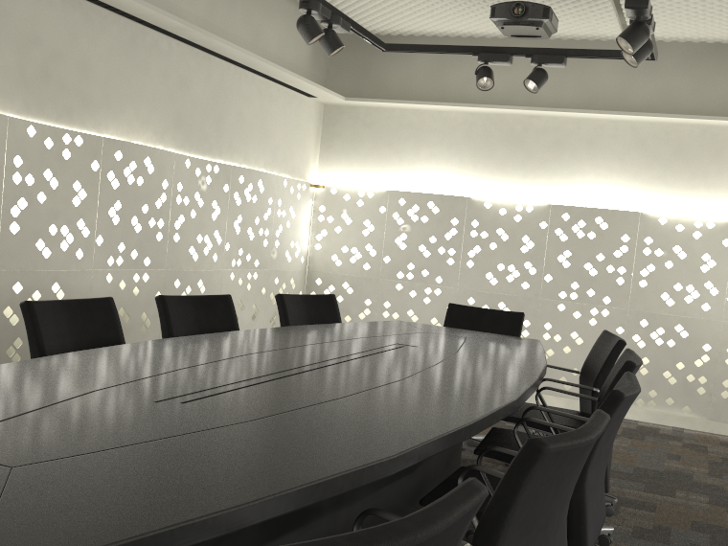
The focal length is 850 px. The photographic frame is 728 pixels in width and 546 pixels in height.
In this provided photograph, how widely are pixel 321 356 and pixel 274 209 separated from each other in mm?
3195

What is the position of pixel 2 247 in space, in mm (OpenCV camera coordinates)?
(-1537, -106, 3721)

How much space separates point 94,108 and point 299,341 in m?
1.86

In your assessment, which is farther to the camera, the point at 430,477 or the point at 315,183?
the point at 315,183

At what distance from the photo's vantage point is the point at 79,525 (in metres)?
1.13

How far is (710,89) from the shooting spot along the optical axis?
5507mm

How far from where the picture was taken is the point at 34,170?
385 cm

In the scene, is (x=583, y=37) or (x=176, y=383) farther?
(x=583, y=37)

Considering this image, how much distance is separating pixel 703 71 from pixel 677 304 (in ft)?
5.08

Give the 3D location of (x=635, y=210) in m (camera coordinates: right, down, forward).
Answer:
(1.84, -0.43, 5.69)

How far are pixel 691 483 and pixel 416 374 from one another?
224 cm

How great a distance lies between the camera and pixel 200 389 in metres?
2.09

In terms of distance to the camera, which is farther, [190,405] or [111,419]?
[190,405]

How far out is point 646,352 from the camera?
553cm

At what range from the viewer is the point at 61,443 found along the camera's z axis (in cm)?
151

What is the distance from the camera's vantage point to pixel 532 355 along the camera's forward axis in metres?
3.39

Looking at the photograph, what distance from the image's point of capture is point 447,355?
3143 millimetres

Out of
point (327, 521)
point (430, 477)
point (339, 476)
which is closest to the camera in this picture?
point (339, 476)

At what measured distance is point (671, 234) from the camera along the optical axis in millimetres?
5478

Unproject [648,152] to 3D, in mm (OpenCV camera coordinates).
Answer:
(1916, -812, 5656)

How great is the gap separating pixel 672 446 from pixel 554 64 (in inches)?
93.6

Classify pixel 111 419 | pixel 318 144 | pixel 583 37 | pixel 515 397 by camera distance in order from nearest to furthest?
pixel 111 419 < pixel 515 397 < pixel 583 37 < pixel 318 144

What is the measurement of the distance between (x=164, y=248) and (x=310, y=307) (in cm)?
110
